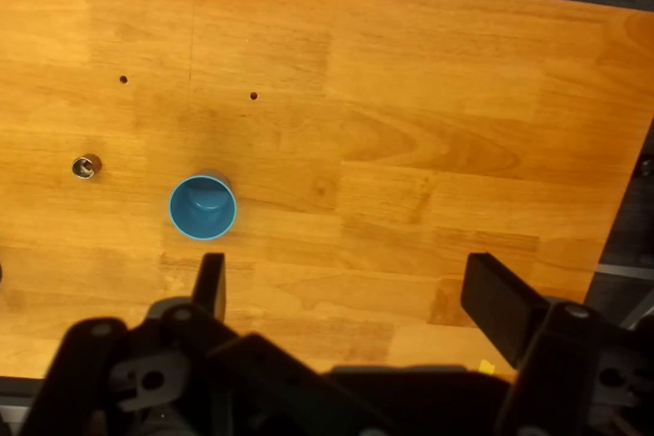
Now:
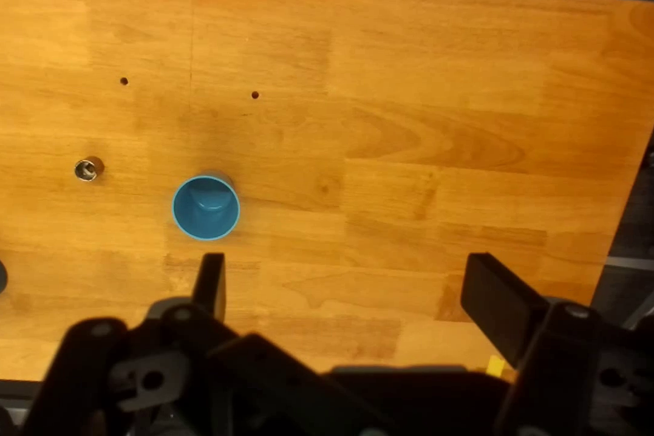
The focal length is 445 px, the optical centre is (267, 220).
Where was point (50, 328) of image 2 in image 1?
[43, 325]
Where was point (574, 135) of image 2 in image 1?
[568, 142]
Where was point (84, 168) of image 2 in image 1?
[82, 165]
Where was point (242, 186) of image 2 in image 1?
[239, 186]
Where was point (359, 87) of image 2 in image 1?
[357, 90]
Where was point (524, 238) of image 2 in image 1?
[518, 243]
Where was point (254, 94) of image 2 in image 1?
[253, 95]
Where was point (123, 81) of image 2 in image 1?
[122, 79]
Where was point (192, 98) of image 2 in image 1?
[190, 97]
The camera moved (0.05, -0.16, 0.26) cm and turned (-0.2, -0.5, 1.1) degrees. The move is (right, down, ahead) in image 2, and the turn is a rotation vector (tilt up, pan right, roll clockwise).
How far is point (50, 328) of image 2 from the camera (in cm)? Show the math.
In image 1: (43, 325)
Lens distortion: small
Without the rotation = (43, 325) rotated by (0.2, 0.5, -1.1) degrees = (50, 327)
Parallax in y = 327 - 328 = -1 px, too small to triangulate
Depth ≈ 65.2 cm
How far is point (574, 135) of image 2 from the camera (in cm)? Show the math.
In image 1: (568, 142)
Lens distortion: small
Without the rotation = (568, 142) rotated by (0.2, 0.5, -1.1) degrees = (572, 134)
Parallax in x = 572 - 574 = -2 px, too small to triangulate
Depth ≈ 56.7 cm
